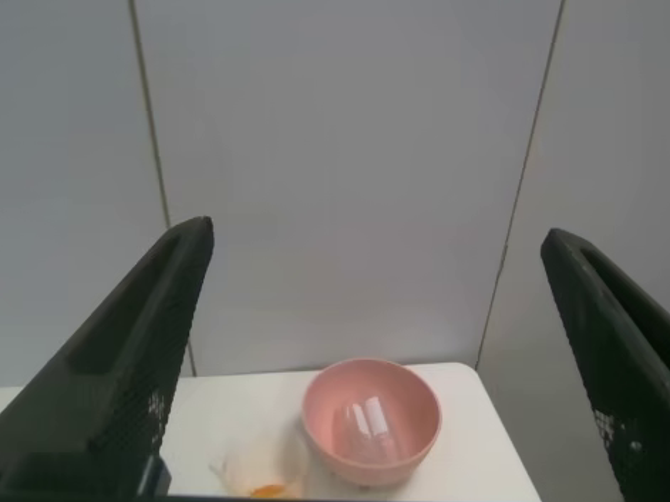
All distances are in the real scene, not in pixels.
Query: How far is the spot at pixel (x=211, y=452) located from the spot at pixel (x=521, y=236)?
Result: 443 mm
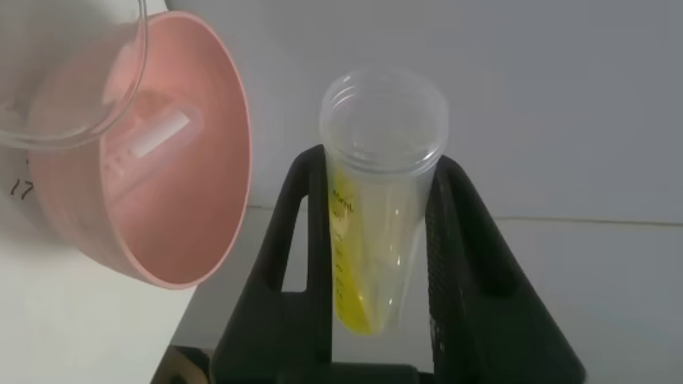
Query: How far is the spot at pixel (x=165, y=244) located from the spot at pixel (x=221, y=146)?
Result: 77 mm
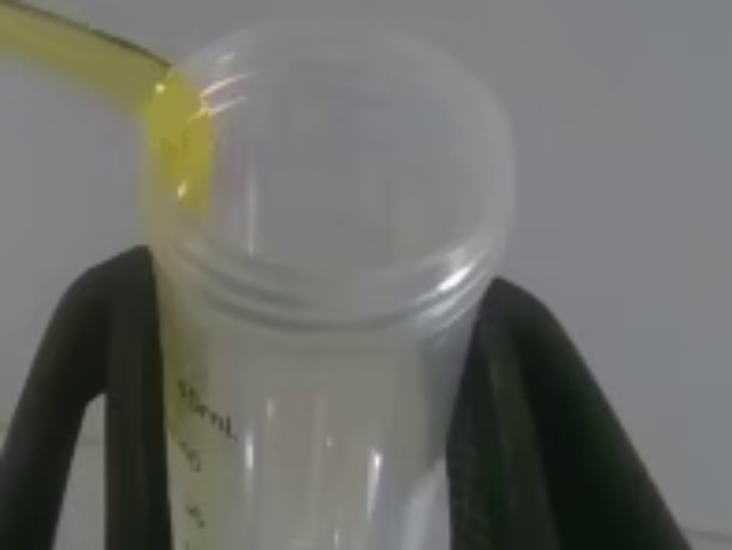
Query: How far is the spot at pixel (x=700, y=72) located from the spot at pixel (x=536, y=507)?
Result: 263 mm
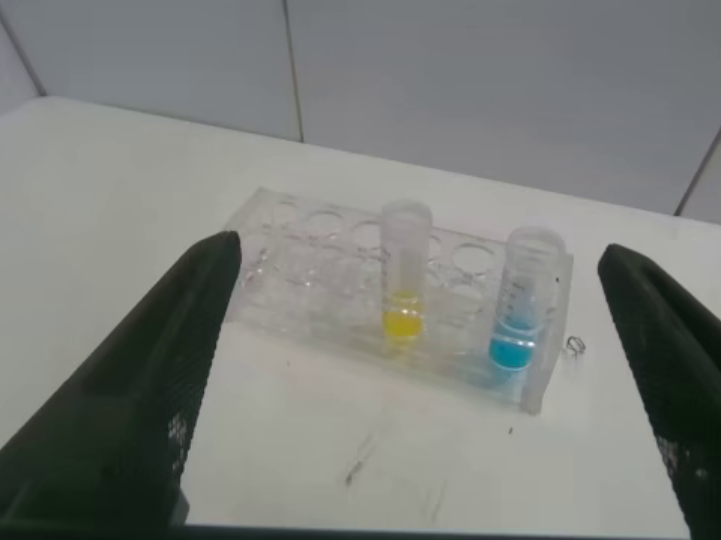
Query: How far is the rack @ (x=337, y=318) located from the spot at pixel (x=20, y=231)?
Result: 322 mm
